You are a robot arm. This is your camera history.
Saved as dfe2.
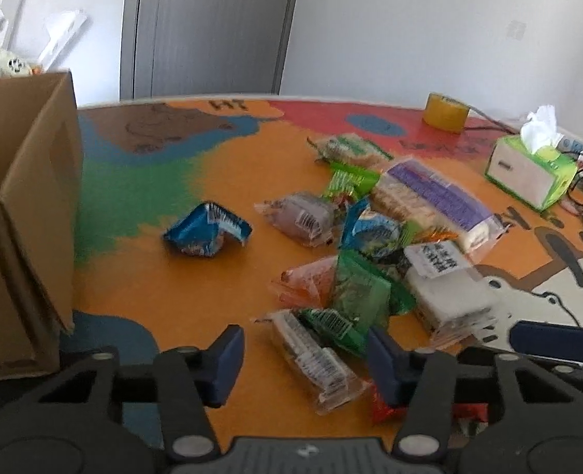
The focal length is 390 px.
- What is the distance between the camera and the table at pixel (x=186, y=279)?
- Depth: 9.3 in.
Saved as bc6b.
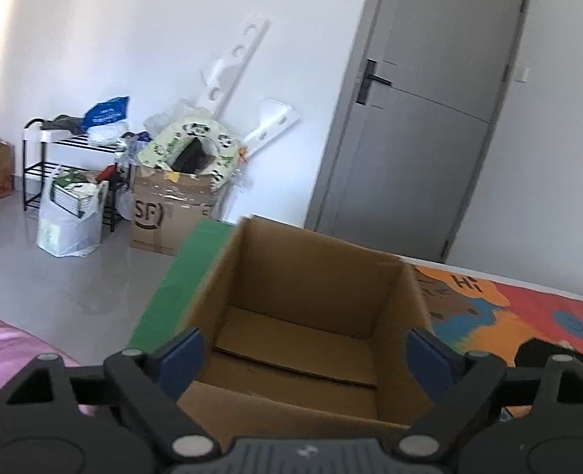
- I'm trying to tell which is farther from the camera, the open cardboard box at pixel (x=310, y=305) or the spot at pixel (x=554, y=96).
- The spot at pixel (x=554, y=96), it's more distant.
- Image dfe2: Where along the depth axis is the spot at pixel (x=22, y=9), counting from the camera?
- Somewhere near 47.5 in.
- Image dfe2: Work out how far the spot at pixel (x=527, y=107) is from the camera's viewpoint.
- I'd say 33.4 in.
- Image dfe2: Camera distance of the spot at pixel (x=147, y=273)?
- Estimated at 9.2 in.
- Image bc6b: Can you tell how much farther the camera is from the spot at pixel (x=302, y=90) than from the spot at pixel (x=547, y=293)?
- My estimate is 47.2 in.
